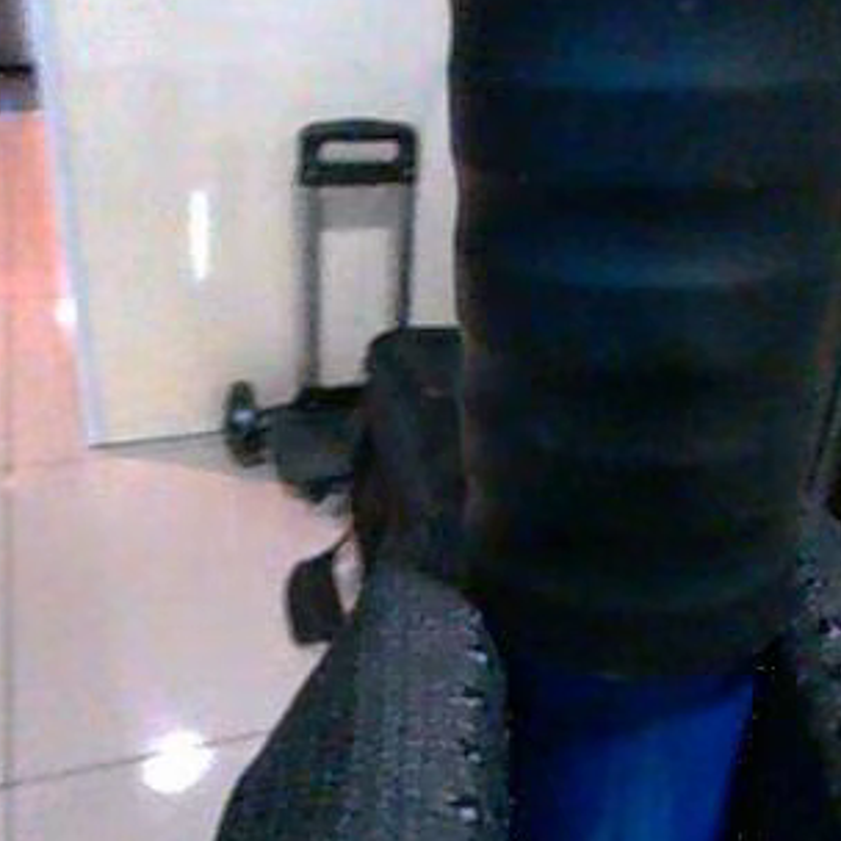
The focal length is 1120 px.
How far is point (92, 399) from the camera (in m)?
1.433
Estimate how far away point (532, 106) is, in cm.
6.3
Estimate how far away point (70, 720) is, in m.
1.062
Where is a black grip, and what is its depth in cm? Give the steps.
Location: (374, 170)
Opposite edges: (300, 153), (416, 153)
Span in pixels = 416 - 300 = 116 px
Real span ≈ 14.1 cm
Depth = focal length * real span / span in pixels = 1120 * 14.1 / 116 = 136.1 cm
